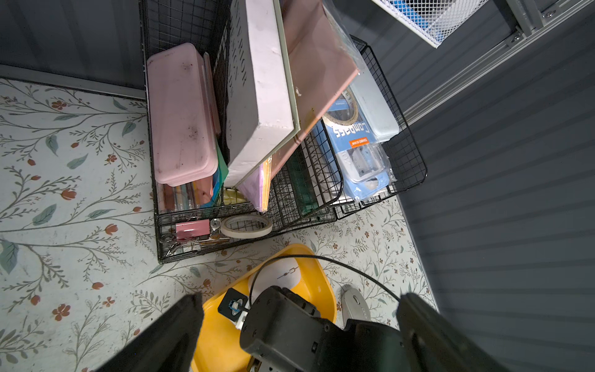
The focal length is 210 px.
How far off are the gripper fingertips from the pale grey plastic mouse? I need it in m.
0.434 m
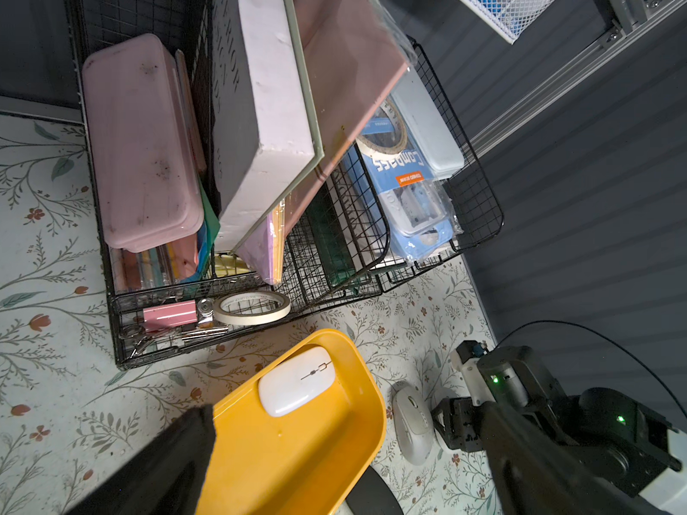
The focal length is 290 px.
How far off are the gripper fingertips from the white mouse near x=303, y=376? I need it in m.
0.305 m
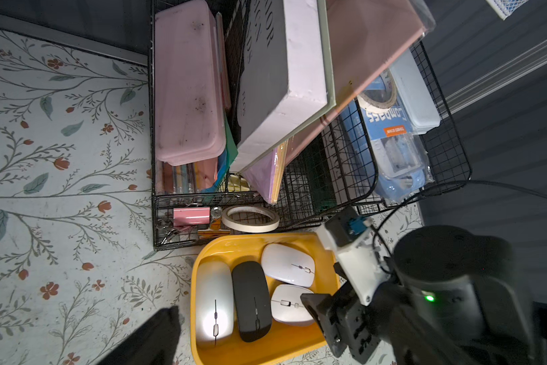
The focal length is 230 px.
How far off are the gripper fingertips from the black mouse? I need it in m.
0.277 m
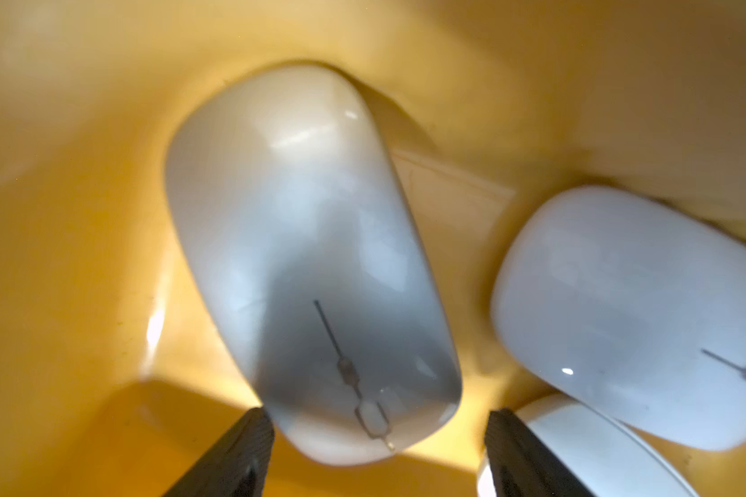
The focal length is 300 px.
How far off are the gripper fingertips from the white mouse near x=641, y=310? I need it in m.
0.080 m
